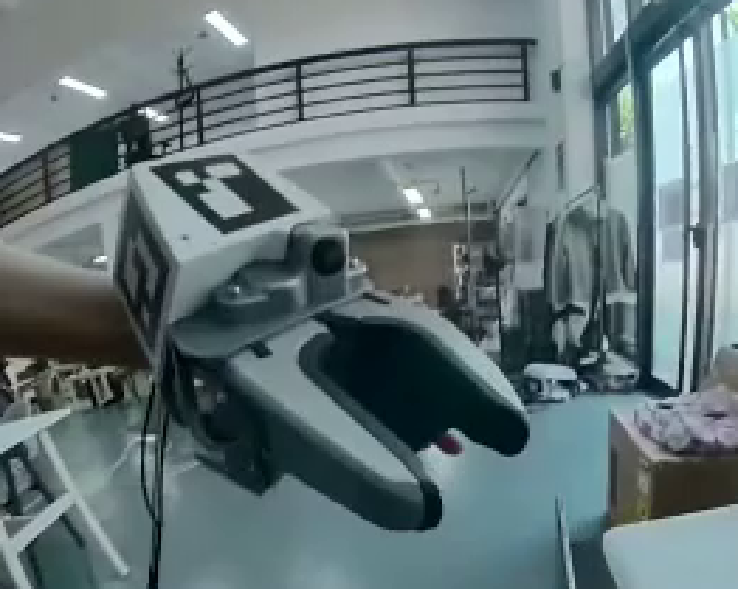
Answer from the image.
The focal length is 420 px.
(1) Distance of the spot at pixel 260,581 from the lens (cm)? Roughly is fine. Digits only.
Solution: 158
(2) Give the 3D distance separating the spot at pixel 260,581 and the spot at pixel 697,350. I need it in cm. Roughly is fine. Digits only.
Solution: 252
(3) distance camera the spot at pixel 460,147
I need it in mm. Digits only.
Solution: 4573
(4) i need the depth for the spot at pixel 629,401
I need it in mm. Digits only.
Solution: 2489
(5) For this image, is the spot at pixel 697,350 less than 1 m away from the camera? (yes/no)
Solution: no
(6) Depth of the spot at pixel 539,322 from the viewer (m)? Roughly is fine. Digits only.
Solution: 3.55
